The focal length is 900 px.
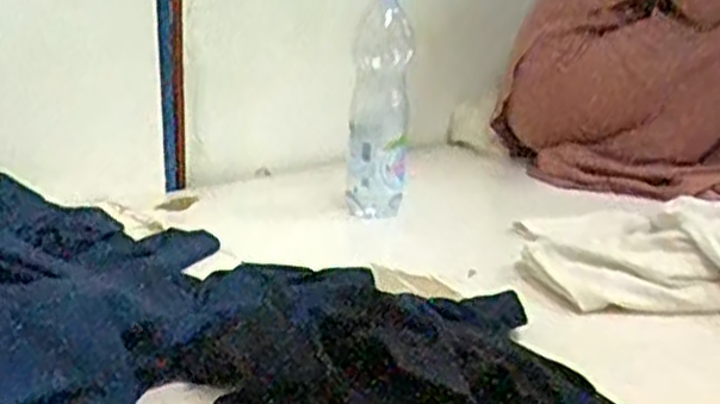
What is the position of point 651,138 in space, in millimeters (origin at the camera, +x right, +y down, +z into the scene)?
(412, -89, 1290)

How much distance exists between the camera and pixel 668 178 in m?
1.41

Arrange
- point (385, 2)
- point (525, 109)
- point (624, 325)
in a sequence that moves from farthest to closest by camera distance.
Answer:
point (525, 109) > point (385, 2) > point (624, 325)

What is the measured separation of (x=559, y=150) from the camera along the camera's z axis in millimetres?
1551

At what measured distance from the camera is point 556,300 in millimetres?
990

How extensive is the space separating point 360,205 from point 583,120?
369 millimetres

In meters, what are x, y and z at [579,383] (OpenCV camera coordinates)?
(0.186, 0.153, 0.763)

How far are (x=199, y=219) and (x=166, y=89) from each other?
21.0 centimetres

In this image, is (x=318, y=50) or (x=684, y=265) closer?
(x=684, y=265)

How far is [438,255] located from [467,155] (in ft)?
0.90

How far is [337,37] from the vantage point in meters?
1.32

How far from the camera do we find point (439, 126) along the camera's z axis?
1864mm

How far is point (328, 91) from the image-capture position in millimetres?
1384

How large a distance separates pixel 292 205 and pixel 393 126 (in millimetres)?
204

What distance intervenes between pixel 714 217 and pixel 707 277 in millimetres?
82

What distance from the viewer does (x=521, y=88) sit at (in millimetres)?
1536

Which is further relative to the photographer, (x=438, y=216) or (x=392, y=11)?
(x=438, y=216)

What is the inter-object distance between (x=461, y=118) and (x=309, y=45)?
500 millimetres

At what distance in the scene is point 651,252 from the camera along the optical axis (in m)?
1.02

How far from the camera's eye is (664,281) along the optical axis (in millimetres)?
983

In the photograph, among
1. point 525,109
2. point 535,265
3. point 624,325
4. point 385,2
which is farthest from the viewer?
point 525,109

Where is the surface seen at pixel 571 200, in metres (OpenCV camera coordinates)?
(0.341, -0.002, 1.464)

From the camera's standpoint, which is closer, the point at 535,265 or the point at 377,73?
the point at 535,265
